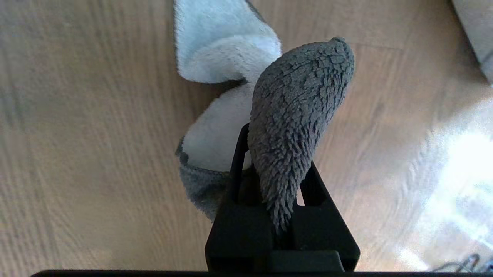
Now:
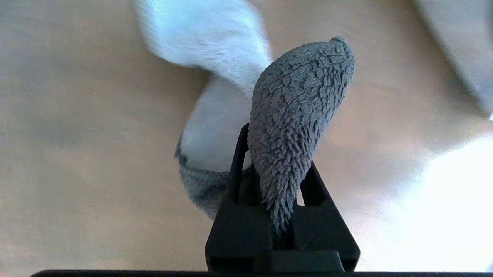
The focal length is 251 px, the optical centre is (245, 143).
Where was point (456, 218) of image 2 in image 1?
[472, 195]
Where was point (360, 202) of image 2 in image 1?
[366, 180]
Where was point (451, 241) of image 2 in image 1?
[467, 219]
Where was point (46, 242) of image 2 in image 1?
out of view
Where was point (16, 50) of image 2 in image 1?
out of view
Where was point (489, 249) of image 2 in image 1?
out of view
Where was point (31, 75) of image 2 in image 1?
out of view
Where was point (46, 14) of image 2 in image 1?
out of view
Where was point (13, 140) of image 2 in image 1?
out of view
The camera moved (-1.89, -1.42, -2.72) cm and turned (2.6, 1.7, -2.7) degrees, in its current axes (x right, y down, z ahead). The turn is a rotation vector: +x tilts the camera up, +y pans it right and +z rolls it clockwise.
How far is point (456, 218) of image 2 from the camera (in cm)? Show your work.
Match in image 1: (472, 195)
Lens distortion: small
Corrected for the turn = (472, 195) rotated by (-2.6, -1.7, 2.7) degrees = (458, 216)
Shift in x = 458 - 456 = 2 px, too small to triangulate
Depth by eye ≈ 56.2 cm
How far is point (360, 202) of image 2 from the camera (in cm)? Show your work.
Match in image 1: (366, 180)
Lens distortion: small
Corrected for the turn = (366, 180) rotated by (-2.6, -1.7, 2.7) degrees = (356, 197)
Shift in y = 197 - 202 = -5 px, too small to triangulate
Depth by eye ≈ 39.0 cm
